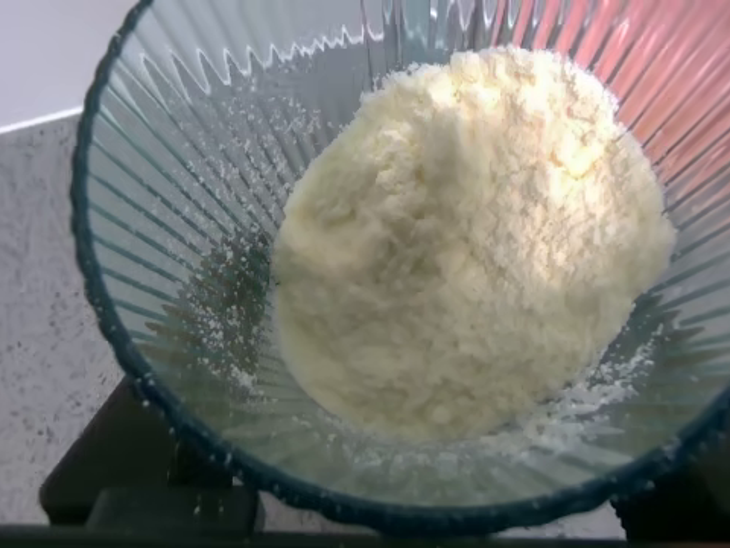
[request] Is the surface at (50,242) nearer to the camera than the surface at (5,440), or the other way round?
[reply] surface at (5,440)
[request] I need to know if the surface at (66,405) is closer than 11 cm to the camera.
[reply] no
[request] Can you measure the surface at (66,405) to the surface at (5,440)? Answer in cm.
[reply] 3.7
